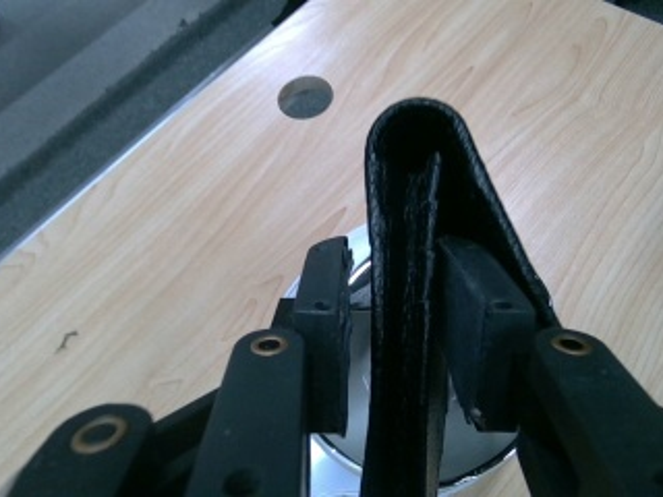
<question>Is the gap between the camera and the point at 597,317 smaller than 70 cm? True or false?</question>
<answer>true</answer>
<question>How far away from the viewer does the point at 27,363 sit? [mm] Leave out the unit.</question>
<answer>331</answer>
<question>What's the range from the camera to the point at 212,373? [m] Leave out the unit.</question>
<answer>0.308</answer>
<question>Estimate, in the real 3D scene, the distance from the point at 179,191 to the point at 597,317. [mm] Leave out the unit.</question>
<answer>326</answer>
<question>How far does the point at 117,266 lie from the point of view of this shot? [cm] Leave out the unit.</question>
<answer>35.4</answer>
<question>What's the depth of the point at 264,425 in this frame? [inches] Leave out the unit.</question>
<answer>2.2</answer>
